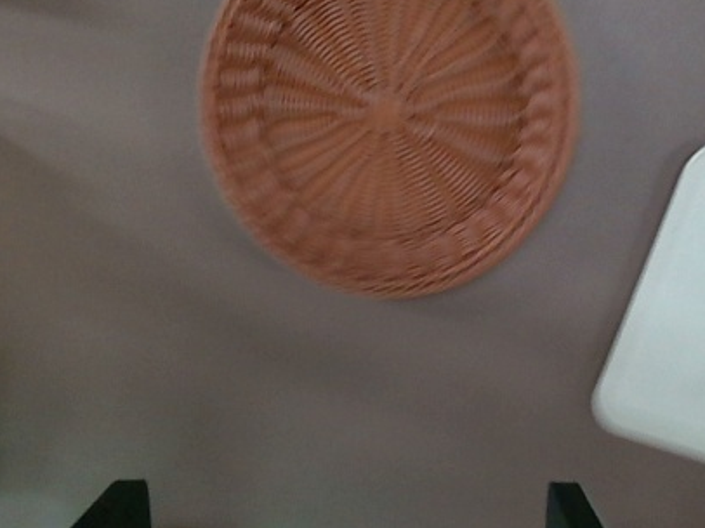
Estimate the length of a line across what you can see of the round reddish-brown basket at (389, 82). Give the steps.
Physical span: about 28.8 cm
Opposite edges: (202, 100), (575, 100)
Span in pixels = 575 - 202 = 373 px
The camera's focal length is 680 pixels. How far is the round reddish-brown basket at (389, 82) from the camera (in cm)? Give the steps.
Depth = focal length * physical span / span in pixels = 680 * 28.8 / 373 = 52.5 cm
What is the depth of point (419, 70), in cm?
54.7
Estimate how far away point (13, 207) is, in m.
0.633
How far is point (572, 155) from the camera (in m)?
0.559
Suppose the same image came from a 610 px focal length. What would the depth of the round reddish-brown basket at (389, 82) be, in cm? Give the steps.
Depth = focal length * physical span / span in pixels = 610 * 28.8 / 373 = 47.1 cm
